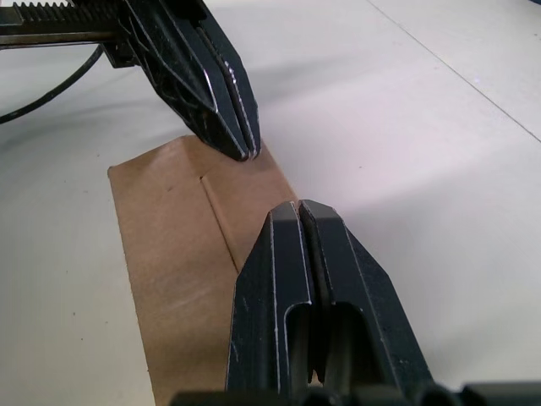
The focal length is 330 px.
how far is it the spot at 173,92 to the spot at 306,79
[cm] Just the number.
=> 17.9
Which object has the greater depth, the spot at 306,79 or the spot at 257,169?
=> spot at 306,79
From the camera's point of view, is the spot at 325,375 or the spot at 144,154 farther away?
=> spot at 144,154
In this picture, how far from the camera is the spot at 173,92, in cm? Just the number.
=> 11.8
